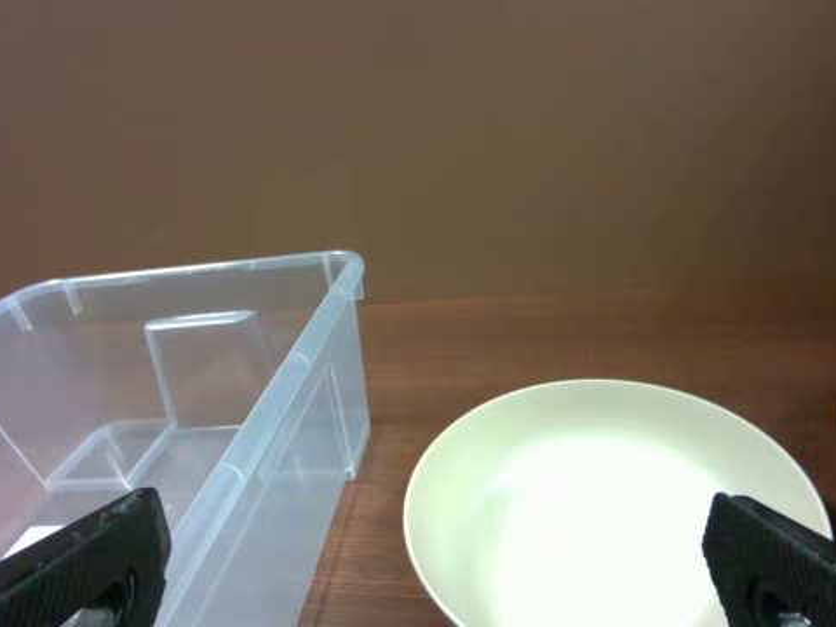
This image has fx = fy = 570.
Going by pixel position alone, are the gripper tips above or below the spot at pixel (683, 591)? Above
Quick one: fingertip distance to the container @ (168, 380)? About 420 mm
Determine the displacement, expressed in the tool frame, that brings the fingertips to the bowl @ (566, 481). Right by 71 mm; down by 174 mm; forward by 208 mm
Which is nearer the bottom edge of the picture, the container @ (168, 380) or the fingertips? The fingertips
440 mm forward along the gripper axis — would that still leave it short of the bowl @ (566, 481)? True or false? False
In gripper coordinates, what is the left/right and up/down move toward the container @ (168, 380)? Left by 228 mm; down by 165 mm
